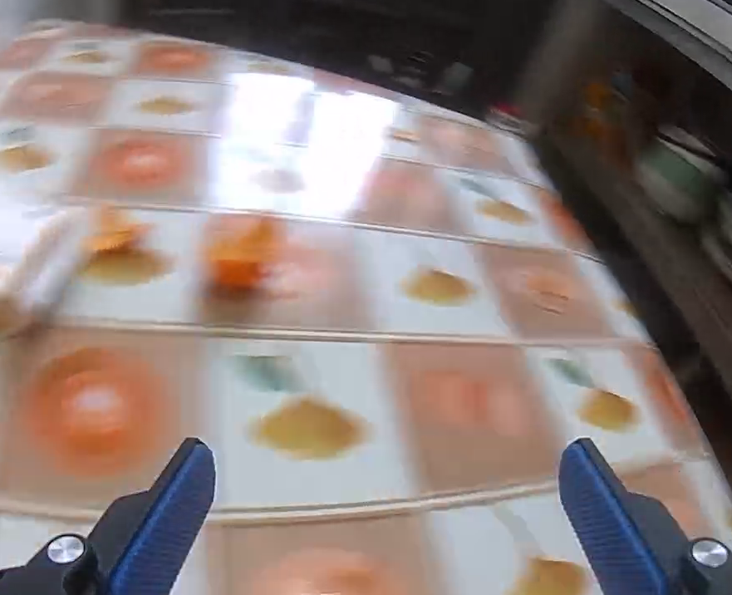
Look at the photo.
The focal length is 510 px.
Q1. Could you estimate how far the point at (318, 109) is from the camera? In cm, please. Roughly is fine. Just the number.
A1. 48

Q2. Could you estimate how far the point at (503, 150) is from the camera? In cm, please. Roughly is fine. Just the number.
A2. 53

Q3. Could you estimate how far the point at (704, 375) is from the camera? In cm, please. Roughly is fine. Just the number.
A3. 74

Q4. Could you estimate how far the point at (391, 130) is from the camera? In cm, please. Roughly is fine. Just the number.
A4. 49

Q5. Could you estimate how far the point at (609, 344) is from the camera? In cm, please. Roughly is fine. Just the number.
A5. 36

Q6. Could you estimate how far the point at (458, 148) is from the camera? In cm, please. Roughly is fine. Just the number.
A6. 50

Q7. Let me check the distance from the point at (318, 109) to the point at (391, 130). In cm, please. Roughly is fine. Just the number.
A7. 7

